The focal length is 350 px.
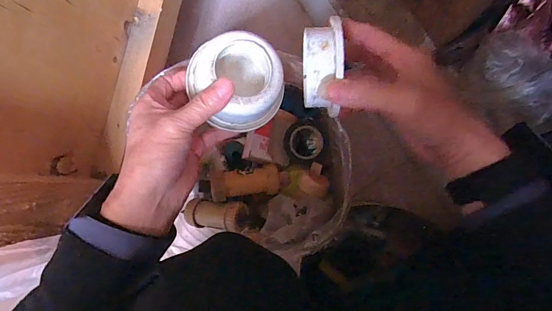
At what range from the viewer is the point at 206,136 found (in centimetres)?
35.4

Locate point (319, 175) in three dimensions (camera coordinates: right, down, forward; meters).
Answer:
(0.056, 0.025, 0.451)

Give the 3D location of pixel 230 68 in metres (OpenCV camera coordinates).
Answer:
(-0.047, -0.088, 0.353)

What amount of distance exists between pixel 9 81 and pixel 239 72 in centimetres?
19.1

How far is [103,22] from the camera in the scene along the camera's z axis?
0.355 m

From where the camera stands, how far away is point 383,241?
51.4cm

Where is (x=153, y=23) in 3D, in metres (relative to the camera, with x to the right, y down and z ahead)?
(-0.144, -0.154, 0.408)

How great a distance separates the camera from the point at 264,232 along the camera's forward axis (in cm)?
41.5

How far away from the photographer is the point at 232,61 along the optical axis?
35.6 cm

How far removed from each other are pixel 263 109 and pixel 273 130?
15.1 centimetres

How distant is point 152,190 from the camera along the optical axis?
0.281 meters

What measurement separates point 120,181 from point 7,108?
101mm

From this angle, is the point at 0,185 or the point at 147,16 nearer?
the point at 0,185

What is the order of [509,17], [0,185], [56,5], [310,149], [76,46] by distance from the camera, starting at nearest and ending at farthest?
[0,185] < [56,5] < [76,46] < [509,17] < [310,149]

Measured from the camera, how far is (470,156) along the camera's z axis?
10.50 inches

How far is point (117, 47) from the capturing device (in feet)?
1.276

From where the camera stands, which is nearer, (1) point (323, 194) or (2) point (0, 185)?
(2) point (0, 185)

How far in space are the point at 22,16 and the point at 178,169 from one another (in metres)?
0.162

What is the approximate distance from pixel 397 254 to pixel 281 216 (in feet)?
0.668

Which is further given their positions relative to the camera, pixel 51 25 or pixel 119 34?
pixel 119 34

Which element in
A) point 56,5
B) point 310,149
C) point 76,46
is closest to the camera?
point 56,5

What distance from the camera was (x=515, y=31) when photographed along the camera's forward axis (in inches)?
15.04
